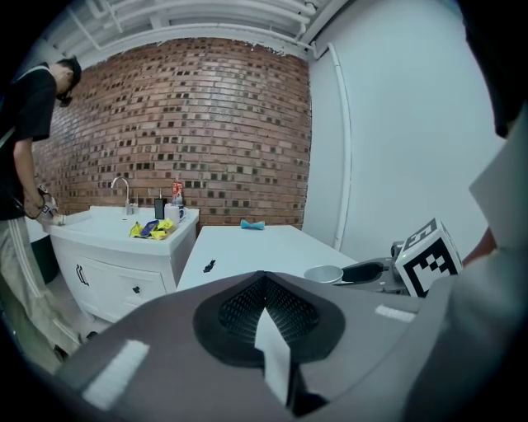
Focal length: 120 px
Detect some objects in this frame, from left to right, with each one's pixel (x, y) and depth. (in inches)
1. yellow snack bag: [157, 234]; 14.5 in
2. black soap dispenser: [159, 203]; 24.6 in
3. yellow snack bag: [167, 224]; 18.0 in
4. blue sponge: [244, 223]; 28.0 in
5. white bowl: [321, 274]; 9.0 in

